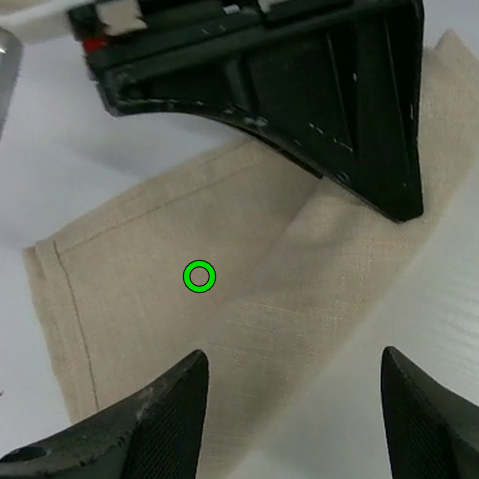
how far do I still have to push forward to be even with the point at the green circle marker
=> 7.9 cm.
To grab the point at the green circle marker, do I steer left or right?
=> Left.
